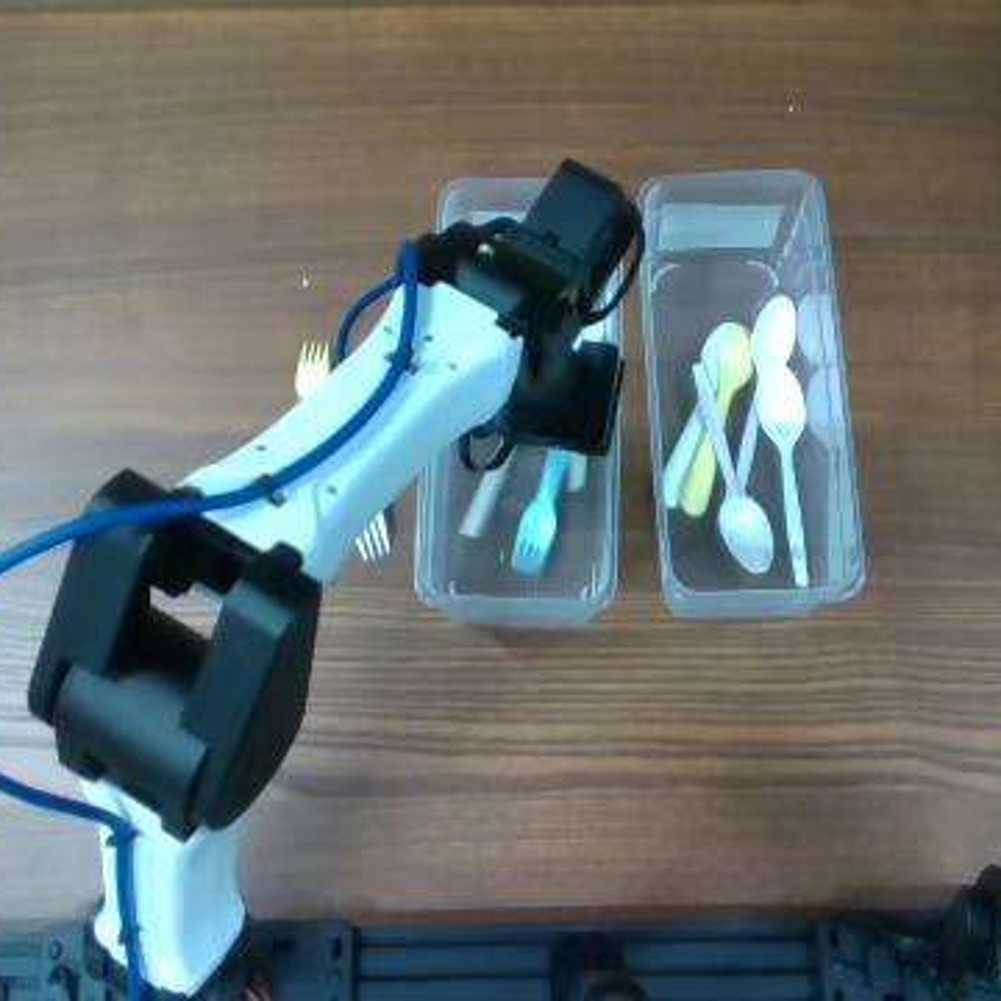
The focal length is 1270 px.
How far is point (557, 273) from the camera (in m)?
0.607
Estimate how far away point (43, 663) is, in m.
0.490
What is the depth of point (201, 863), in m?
0.588
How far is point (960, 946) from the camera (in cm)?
71.6
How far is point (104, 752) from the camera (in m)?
0.494
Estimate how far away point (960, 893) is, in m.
0.728
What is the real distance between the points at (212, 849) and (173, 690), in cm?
13.7
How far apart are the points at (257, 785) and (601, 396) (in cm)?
34.8
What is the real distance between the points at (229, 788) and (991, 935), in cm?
45.0
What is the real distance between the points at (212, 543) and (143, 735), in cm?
8.0
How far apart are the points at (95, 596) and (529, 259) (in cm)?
25.9
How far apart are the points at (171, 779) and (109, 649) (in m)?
0.056
